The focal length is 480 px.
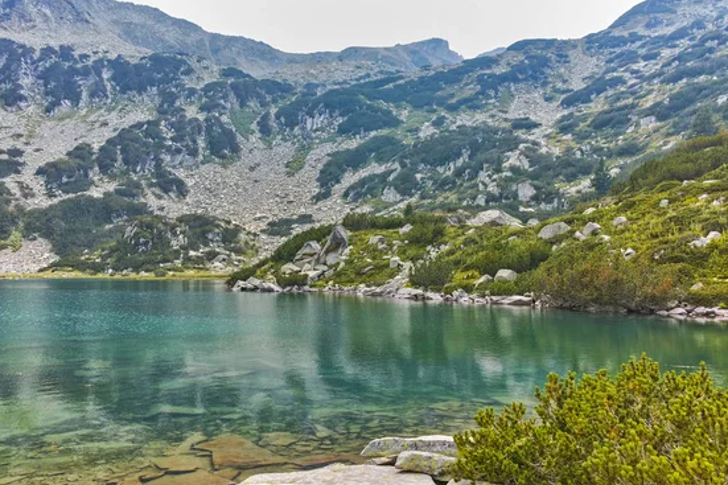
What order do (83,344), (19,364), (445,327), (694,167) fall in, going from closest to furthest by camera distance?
(19,364) → (83,344) → (445,327) → (694,167)

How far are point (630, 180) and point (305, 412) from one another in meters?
79.4

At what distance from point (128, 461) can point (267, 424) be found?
4.93 metres

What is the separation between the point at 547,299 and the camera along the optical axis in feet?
187

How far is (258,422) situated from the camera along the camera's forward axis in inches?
702

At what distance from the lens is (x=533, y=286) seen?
60.1 m

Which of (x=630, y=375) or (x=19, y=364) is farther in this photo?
(x=19, y=364)

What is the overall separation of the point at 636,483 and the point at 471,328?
1416 inches

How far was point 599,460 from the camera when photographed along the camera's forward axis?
6767 millimetres

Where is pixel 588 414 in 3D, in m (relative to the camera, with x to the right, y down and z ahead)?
(3.81, 2.91, 8.26)

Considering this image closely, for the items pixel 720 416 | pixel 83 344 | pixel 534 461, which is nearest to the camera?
pixel 720 416

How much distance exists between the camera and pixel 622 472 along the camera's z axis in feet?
20.7

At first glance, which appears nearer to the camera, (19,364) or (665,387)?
(665,387)

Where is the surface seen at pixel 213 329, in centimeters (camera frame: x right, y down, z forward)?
(-1362, 788, 4303)

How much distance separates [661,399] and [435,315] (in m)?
43.5

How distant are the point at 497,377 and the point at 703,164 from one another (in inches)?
2668

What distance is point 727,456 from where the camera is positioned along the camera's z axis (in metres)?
6.17

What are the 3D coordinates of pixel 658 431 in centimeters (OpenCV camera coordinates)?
(431, 276, 715)

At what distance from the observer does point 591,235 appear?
6442 centimetres

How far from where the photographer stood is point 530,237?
75.0 metres

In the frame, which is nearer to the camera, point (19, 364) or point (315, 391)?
point (315, 391)

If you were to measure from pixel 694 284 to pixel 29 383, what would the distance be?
5422 centimetres

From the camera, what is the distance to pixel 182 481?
12.5 meters
